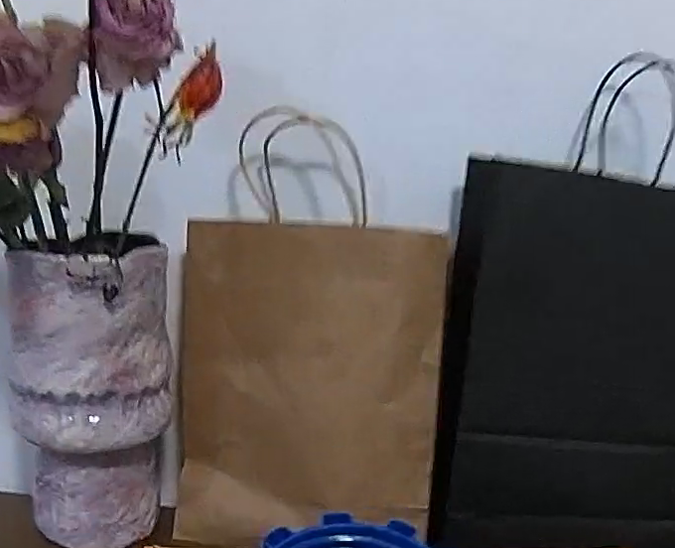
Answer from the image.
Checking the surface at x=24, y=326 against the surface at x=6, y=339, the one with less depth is the surface at x=24, y=326.
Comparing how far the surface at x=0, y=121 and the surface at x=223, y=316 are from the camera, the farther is the surface at x=223, y=316.
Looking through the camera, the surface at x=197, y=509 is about five hundred seventy-seven millimetres away.
